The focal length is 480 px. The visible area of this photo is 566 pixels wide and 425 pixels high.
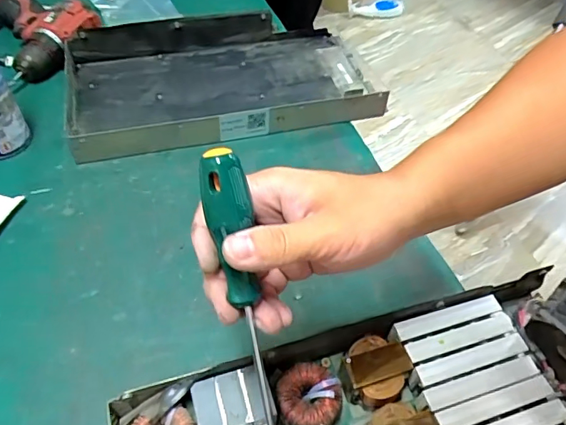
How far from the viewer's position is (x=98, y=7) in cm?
75.7

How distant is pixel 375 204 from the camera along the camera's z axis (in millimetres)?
280

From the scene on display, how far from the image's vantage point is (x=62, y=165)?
0.563 metres

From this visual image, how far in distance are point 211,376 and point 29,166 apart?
0.360 meters

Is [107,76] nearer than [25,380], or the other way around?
[25,380]

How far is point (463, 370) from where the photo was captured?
38.1 centimetres

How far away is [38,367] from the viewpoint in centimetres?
41.1

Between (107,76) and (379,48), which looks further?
(379,48)

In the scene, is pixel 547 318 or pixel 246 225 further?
pixel 547 318

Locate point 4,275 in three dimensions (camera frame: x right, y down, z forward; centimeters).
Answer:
(-26.1, 5.8, 46.1)

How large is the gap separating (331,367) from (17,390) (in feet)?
0.839

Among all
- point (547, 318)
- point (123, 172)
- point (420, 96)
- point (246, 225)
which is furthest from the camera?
point (420, 96)

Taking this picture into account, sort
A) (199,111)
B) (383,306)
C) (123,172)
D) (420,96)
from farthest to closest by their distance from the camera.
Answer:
1. (420,96)
2. (199,111)
3. (123,172)
4. (383,306)

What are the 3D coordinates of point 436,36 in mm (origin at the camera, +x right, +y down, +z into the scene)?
(711, -813, 2211)

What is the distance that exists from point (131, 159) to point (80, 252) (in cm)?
13.4

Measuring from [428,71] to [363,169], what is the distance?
5.206ft

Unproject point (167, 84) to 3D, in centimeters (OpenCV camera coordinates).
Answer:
(-15.7, -17.5, 66.1)

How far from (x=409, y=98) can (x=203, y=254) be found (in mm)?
1731

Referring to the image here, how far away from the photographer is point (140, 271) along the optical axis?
0.476 metres

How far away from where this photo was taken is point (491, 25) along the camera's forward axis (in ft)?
7.473

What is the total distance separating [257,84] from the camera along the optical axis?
26.44 inches

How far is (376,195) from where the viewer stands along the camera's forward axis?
28.4 centimetres

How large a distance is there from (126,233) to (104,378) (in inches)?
6.06
